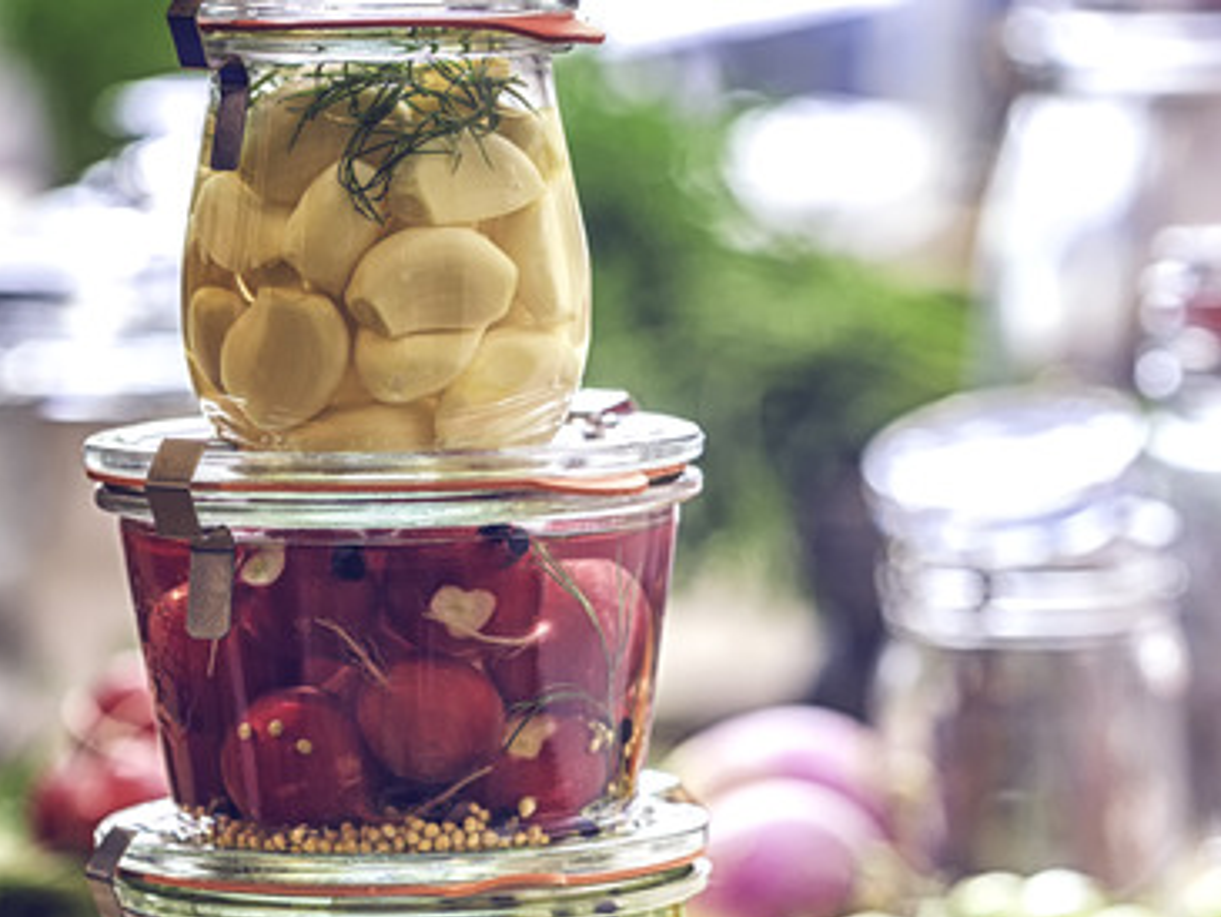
| the jar with red cherry tomato near (403, 627) aperture needed | 9.7cm |
| longest side of the glass jar lid near (406, 480) | 11.1cm |
| the glass jar lid near (406, 480) camera depth | 84.4cm |
